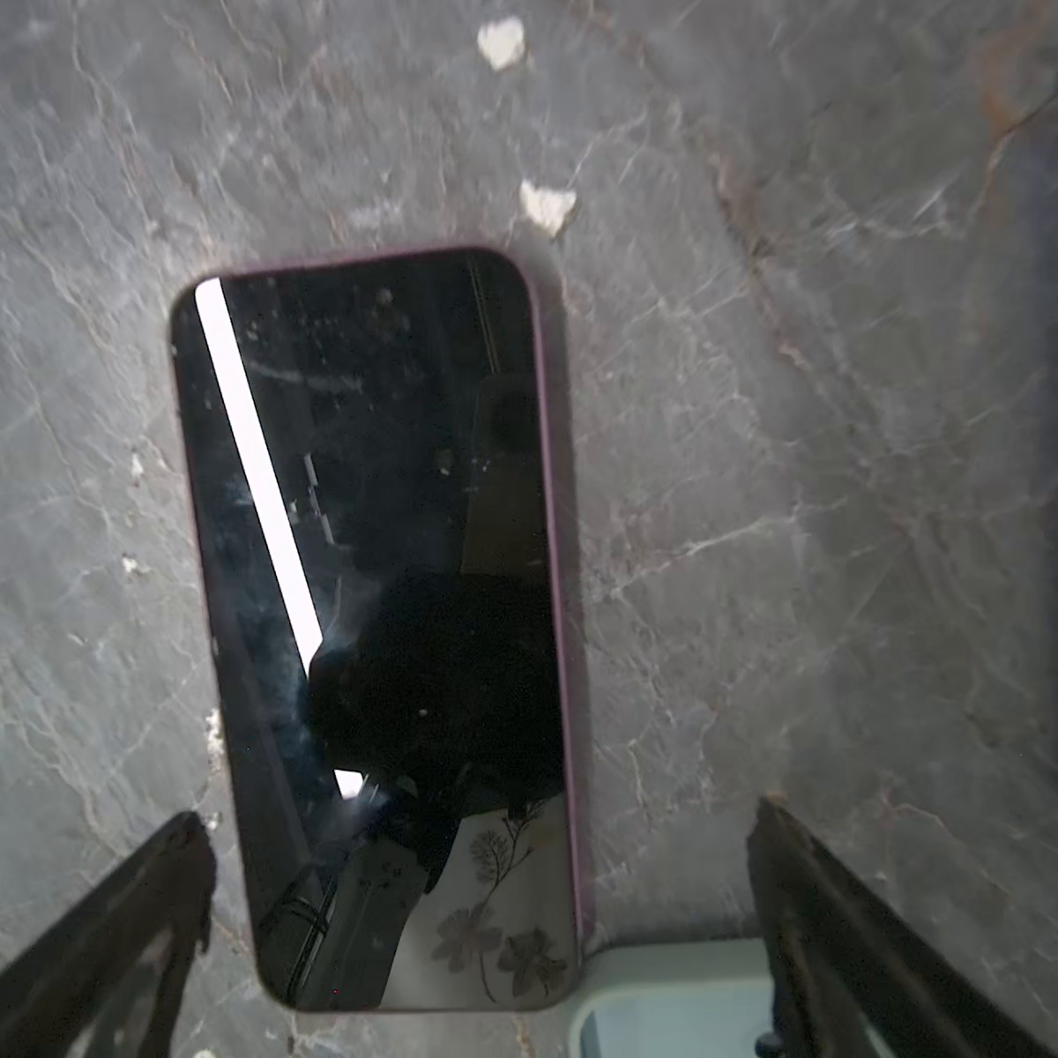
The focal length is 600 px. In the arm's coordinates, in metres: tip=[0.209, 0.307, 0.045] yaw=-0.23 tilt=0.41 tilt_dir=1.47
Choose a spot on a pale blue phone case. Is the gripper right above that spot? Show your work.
Pale blue phone case: pixel (668, 999)
Where the gripper would land: (474, 762)
Offset right in the image ≈ 0.041 m
Offset up in the image ≈ -0.053 m
Image right, in the arm's axes = (cos(yaw), sin(yaw)) = (cos(-0.23), sin(-0.23)) = (0.974, -0.228)
Image up, in the arm's axes = (-sin(yaw), cos(yaw)) = (0.228, 0.974)
Move = offset right * image right + offset up * image up = 0.041 * (0.974, -0.228) + (-0.053) * (0.228, 0.974) = (0.028, -0.061) m
Goal = tip + move = (0.209, 0.307) + (0.028, -0.061) = (0.237, 0.246) m
Length of the move = sqrt(0.028^2 + (-0.061)^2) = 0.067 m
Lined up (within 0.02 m)? 0.067 >= 0.02, so no
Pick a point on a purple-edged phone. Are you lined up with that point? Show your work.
Purple-edged phone: pixel (383, 596)
Where the gripper would land: (474, 762)
Offset right in the image ≈ -0.019 m
Offset up in the image ≈ 0.032 m
Image right, in the arm's axes = (cos(yaw), sin(yaw)) = (cos(-0.23), sin(-0.23)) = (0.974, -0.228)
Image up, in the arm's axes = (-sin(yaw), cos(yaw)) = (0.228, 0.974)
Move = offset right * image right + offset up * image up = -0.019 * (0.974, -0.228) + 0.032 * (0.228, 0.974) = (-0.011, 0.036) m
Goal = tip + move = (0.209, 0.307) + (-0.011, 0.036) = (0.198, 0.343) m
Length of the move = sqrt((-0.011)^2 + 0.036^2) = 0.038 m
Lined up (within 0.02 m)? 0.038 >= 0.02, so no
